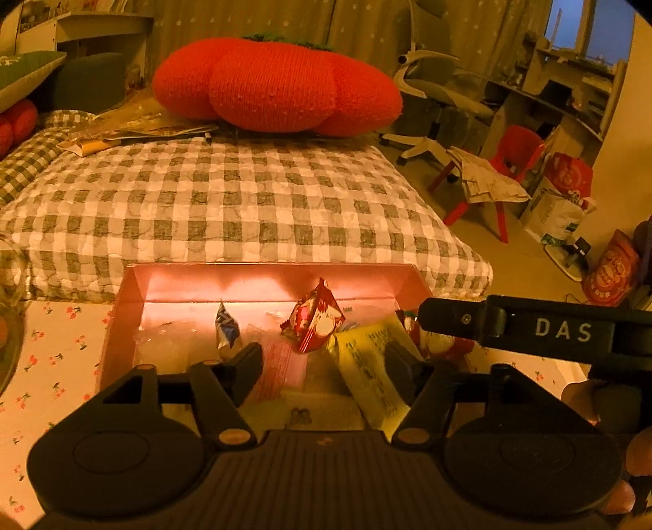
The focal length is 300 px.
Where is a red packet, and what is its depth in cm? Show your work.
Pixel: (316, 315)
Endpoints: (295, 339), (334, 298)
Span in the image = sqrt((334 - 295)^2 + (339 - 298)^2) = 57 px
True span ≈ 3.8 cm
Distance = focal length * true span / span in the image = 300 * 3.8 / 57 = 20.0 cm
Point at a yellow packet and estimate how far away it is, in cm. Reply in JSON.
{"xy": [356, 350], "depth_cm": 19.4}
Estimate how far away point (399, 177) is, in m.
0.385
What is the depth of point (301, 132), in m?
0.384
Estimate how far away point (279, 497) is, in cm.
4.2
